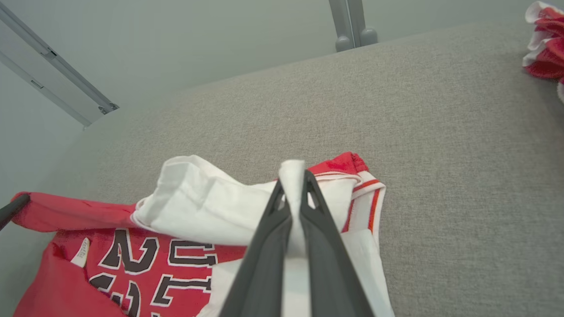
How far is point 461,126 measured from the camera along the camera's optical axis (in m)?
0.20

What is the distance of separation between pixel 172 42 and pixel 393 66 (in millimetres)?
701

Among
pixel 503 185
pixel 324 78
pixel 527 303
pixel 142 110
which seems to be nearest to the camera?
pixel 527 303

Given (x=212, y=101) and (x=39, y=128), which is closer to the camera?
(x=212, y=101)

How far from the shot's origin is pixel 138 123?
1.496 feet

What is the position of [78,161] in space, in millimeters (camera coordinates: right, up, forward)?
(-392, -5, 466)

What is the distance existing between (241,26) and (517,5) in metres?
0.64

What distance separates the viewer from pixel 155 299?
0.21 metres

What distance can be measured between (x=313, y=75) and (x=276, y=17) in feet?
1.27

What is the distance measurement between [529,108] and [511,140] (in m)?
0.04

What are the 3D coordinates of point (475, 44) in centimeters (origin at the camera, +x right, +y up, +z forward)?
(21.7, 12.8, 26.2)

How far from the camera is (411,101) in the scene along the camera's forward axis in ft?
0.78

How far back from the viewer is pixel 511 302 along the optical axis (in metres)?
0.13

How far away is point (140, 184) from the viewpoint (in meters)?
0.32

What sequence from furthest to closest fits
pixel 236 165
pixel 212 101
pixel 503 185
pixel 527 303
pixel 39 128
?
pixel 39 128
pixel 212 101
pixel 236 165
pixel 503 185
pixel 527 303

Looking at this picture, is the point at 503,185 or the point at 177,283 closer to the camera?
the point at 503,185

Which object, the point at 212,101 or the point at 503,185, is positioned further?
the point at 212,101

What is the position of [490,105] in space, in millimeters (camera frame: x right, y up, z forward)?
(180, 46, 202)

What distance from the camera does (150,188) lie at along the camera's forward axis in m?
0.30

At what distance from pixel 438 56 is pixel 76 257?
47.9cm

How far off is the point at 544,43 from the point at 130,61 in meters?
1.02

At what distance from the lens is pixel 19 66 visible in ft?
2.60

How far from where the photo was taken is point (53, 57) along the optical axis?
880 mm
